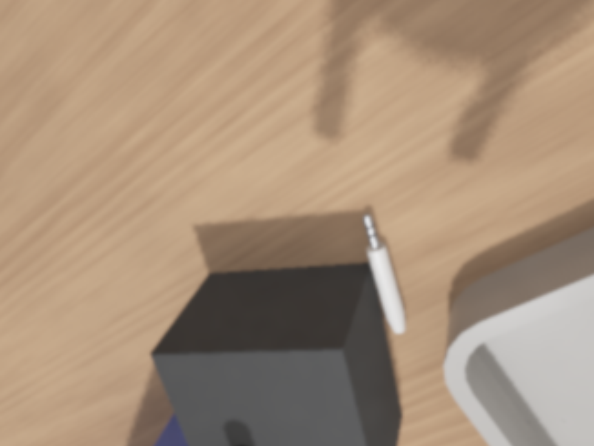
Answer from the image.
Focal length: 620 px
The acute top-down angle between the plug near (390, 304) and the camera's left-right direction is 72 deg.
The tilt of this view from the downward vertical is 32 deg.
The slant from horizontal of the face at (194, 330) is 90 deg.
